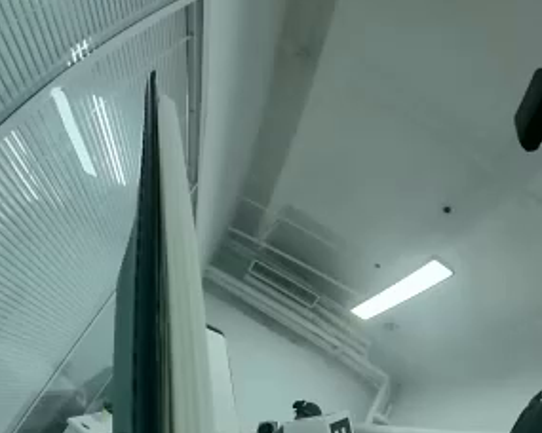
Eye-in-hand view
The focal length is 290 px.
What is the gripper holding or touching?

Nothing that can be clearly seen.

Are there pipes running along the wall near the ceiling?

Yes, there are.

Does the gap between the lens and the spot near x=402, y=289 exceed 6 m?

No.

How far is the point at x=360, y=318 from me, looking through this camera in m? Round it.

3.9 m.

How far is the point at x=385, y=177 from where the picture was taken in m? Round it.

2.7 m.

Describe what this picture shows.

A tilted upward view of a pale room shows a lit rectangular ceiling light, pipes along the wall, window blinds on the left and a tall, thin panel-like object in the foreground.

